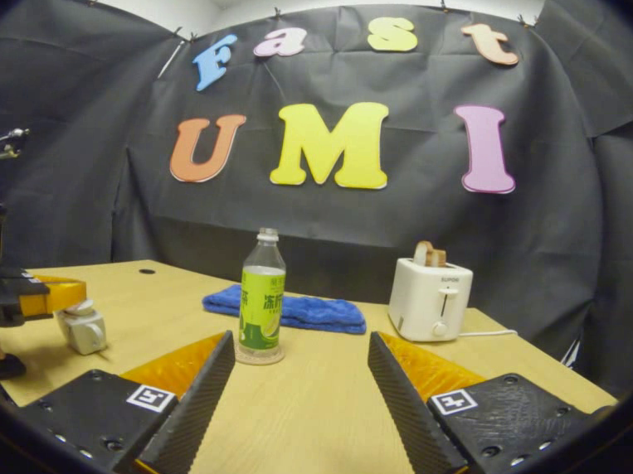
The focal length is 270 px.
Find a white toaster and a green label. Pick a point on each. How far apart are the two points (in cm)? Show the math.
White toaster: pixel (432, 287), depth ≈ 42.4 cm
Green label: pixel (262, 287), depth ≈ 33.8 cm
Difference across the image ≈ 28.4 cm
Depth difference = 42.4 - 33.8 = 8.6 cm
Total distance = √(difference across the image² + depth difference²) = √(28.4² + 8.6²) = 29.7 cm
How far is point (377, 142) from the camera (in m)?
0.730
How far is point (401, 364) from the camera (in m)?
0.102
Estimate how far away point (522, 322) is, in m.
0.523
